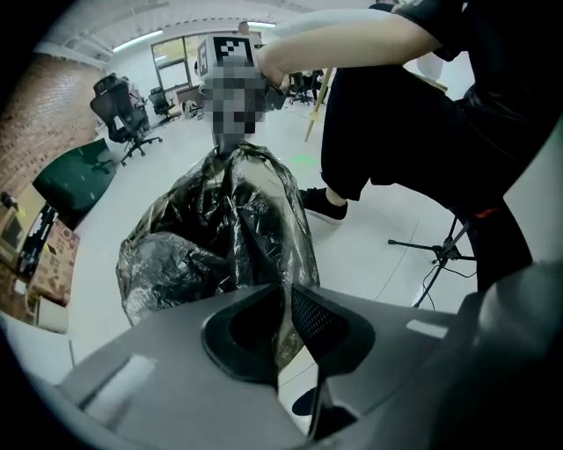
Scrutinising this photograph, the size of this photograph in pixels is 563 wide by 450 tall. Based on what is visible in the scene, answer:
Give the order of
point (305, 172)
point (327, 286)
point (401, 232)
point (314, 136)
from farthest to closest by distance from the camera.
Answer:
point (314, 136) → point (305, 172) → point (401, 232) → point (327, 286)

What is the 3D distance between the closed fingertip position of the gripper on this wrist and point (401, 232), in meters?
0.72

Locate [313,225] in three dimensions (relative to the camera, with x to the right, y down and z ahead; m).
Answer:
(0.128, 0.021, 0.549)

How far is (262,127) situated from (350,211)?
1.43m

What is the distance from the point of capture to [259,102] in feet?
0.56

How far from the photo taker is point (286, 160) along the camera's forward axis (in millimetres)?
865

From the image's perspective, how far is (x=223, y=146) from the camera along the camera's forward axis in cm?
18.5

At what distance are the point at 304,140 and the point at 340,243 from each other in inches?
40.40

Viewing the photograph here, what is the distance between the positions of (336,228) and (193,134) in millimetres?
2013

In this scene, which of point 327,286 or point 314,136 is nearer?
point 327,286

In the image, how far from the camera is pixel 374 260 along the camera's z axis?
456mm

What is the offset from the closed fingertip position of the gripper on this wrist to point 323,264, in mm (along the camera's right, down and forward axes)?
(136, 104, 342)

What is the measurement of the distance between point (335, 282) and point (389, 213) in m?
0.51

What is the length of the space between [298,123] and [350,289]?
6.009 feet

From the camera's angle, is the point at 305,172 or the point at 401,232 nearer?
the point at 401,232

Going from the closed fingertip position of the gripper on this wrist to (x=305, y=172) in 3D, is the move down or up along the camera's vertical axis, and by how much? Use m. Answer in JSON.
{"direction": "up", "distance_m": 0.347}

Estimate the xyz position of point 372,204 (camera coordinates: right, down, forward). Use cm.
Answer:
(48.5, -8.8, 63.8)

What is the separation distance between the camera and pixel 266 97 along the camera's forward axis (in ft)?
0.57

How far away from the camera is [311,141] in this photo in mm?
1088

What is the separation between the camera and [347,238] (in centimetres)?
51.4

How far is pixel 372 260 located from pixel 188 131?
101.53 inches

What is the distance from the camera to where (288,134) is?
46.74 inches

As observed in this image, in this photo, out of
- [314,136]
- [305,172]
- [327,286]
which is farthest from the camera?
[314,136]

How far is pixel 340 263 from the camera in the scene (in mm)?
454

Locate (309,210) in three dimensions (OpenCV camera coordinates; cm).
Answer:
(11.3, -4.4, 56.7)

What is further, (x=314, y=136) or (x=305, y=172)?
(x=314, y=136)
